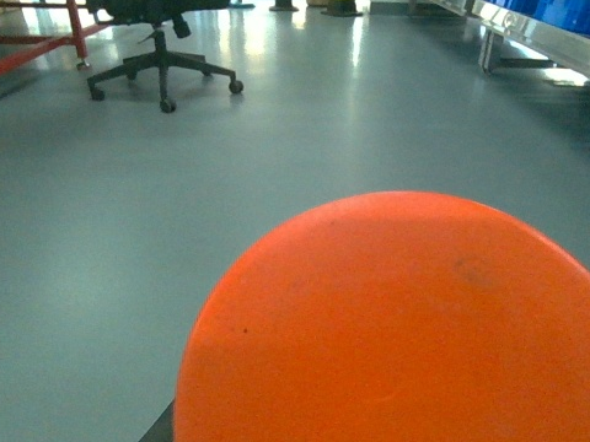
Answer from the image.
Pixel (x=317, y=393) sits 0.069 m from the camera.
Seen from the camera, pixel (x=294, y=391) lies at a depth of 0.070 m.
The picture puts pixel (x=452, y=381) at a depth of 0.068 m.
